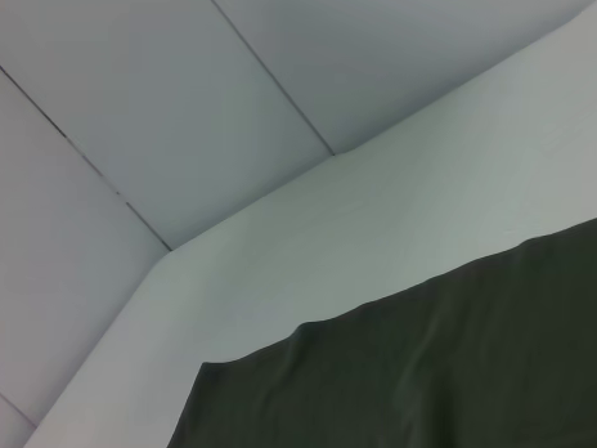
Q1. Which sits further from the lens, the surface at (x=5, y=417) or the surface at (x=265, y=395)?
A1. the surface at (x=5, y=417)

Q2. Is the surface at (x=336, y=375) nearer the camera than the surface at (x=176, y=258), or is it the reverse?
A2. the surface at (x=336, y=375)

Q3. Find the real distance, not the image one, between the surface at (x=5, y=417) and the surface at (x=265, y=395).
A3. about 534 millimeters

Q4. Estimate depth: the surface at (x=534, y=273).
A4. about 525 millimeters

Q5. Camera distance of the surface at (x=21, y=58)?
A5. about 1181 millimeters

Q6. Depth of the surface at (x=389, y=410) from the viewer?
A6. about 513 millimeters

